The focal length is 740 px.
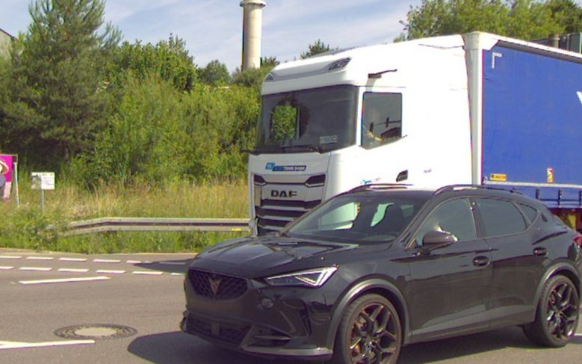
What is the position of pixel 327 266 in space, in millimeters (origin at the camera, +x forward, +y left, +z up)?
(6120, -275, -662)

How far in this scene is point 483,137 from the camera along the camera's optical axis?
13.5m

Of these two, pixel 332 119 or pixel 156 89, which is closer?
pixel 332 119

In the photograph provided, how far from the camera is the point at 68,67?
26569 mm

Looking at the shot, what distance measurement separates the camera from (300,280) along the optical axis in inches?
244

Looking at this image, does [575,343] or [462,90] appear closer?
[575,343]

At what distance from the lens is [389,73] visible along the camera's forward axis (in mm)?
11936

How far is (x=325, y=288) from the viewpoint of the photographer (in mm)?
6031

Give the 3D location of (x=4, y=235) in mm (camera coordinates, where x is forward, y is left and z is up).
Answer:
(15417, 6277, -1136)

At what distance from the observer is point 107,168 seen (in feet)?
90.9

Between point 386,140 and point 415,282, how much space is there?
584cm

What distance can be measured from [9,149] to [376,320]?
24.3m

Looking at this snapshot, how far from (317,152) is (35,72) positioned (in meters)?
19.9

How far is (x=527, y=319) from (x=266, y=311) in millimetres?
3705

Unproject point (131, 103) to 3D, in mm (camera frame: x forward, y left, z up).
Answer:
(27867, 6162, 2922)

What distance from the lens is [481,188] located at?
43.8 feet

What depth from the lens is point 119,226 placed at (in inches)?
660

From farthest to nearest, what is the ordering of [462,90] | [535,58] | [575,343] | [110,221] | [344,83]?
1. [110,221]
2. [535,58]
3. [462,90]
4. [344,83]
5. [575,343]

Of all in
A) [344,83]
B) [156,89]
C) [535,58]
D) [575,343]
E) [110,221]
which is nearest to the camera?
[575,343]

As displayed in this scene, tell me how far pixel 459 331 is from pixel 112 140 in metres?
22.2

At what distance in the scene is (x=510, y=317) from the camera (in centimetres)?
758

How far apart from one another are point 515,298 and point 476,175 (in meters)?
6.19

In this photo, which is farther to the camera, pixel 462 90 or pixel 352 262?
pixel 462 90
